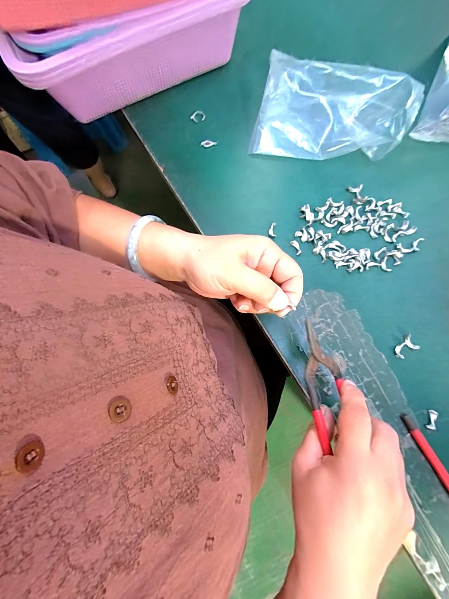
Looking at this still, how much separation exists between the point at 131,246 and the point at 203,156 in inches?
7.46

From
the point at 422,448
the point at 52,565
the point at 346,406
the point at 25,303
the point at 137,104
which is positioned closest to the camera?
the point at 52,565

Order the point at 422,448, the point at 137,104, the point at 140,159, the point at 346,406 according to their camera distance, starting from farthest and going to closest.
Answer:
the point at 140,159
the point at 137,104
the point at 422,448
the point at 346,406

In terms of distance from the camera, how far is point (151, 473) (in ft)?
0.451

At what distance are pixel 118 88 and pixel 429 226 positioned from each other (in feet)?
1.429

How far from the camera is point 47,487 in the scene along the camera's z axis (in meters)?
0.113

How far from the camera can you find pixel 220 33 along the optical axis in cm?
30.4

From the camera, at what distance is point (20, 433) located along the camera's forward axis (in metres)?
0.114

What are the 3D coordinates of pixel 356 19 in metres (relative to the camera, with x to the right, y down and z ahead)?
(0.215, -0.456, 0.384)

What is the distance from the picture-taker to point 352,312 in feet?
0.893

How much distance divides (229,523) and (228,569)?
0.024 m

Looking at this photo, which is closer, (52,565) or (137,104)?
(52,565)

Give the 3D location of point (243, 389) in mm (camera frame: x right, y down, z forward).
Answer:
(23, 111, 290)

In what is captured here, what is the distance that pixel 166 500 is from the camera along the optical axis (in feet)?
0.447

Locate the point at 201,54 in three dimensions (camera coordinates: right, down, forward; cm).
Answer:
(-3.1, -33.5, 32.1)

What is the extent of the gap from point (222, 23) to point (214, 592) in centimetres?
53.5

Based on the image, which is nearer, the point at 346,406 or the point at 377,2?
the point at 346,406

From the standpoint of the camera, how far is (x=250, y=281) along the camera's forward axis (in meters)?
0.183

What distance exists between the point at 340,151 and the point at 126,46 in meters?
0.281

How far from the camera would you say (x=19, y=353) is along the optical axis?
0.120 m

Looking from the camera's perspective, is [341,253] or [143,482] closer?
[143,482]

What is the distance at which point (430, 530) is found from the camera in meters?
0.225

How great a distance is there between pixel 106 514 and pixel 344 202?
14.39 inches
